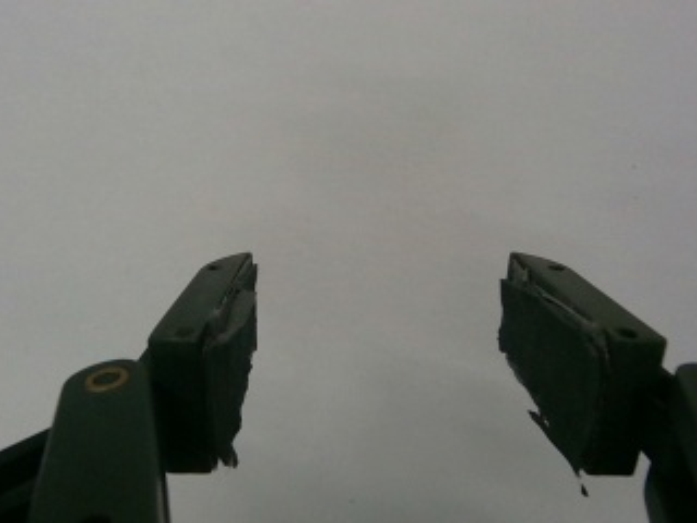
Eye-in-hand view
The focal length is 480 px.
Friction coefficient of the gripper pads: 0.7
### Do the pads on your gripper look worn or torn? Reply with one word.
Yes

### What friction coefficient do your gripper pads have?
It is 0.7.

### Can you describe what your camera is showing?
Two dark gripper fingers with ragged inner pads are held apart in front of a plain, pale grey-white surface.

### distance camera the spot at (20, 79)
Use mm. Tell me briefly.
Roughly 228 millimeters from the viewpoint.

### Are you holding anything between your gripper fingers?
No, nothing is held.

